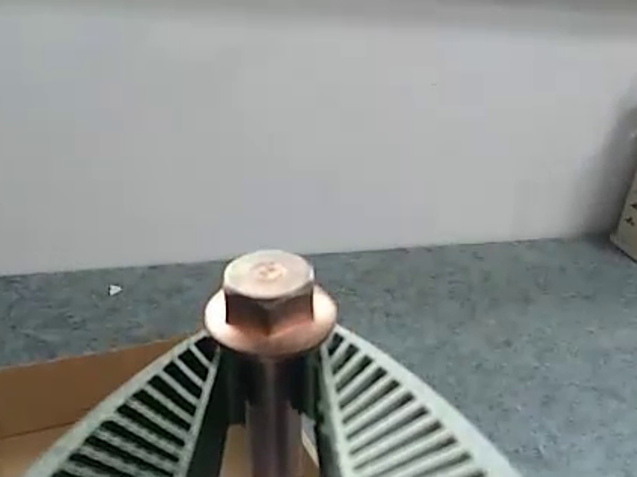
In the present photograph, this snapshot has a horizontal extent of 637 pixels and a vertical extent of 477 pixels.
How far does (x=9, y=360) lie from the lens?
431mm

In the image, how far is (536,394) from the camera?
1.570 feet

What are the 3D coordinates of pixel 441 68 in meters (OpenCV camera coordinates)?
(0.099, -0.137, 0.550)

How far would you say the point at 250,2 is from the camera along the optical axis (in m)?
0.470

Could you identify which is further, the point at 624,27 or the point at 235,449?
the point at 624,27

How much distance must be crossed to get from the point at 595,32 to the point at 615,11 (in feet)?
0.072

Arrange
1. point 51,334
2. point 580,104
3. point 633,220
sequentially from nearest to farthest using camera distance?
1. point 51,334
2. point 580,104
3. point 633,220

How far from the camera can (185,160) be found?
0.514 m

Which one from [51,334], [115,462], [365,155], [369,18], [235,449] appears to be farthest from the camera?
[365,155]

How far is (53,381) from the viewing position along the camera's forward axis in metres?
0.369

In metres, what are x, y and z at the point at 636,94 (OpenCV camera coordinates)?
(0.289, -0.132, 0.632)

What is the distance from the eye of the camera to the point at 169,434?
98 millimetres

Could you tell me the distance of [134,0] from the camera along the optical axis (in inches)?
17.45

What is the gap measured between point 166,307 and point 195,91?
0.162m

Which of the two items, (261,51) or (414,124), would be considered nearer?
(261,51)

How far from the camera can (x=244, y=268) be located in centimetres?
12.2

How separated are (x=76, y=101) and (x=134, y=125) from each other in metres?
0.044

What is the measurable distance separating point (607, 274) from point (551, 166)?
114mm

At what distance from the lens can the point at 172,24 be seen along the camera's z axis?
0.460 m

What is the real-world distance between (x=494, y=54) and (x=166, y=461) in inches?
20.74

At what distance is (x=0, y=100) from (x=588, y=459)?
0.444 m

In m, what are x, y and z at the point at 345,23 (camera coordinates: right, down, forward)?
(0.020, -0.159, 0.502)

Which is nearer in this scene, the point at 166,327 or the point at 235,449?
the point at 235,449
